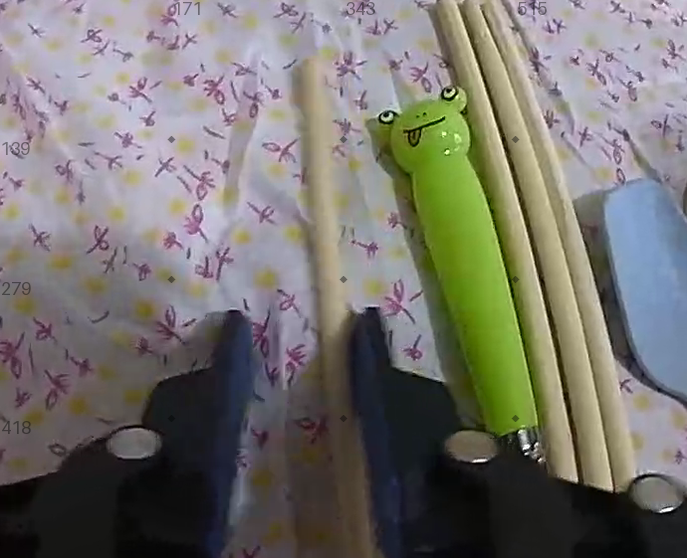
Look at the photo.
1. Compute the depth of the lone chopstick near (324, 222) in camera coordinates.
13.7 cm
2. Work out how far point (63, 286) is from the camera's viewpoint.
12.5 cm
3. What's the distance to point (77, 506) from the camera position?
6.9 cm
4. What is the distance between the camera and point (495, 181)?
14.1 cm
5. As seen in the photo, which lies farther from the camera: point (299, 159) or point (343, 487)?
Point (299, 159)
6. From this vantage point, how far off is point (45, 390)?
11.7 cm
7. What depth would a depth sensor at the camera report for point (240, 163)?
14.0 cm
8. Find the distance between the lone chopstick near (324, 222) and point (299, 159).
1.7 cm
